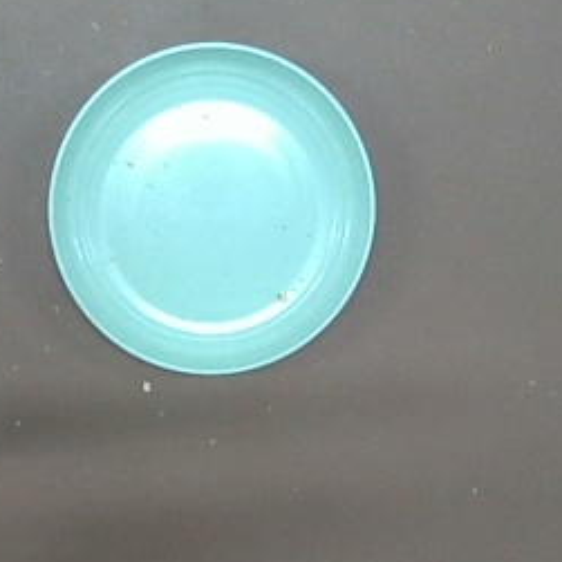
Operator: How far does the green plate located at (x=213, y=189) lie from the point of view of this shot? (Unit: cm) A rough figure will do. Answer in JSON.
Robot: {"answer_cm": 54}
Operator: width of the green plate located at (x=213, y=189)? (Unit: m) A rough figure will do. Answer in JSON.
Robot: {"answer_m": 0.20}
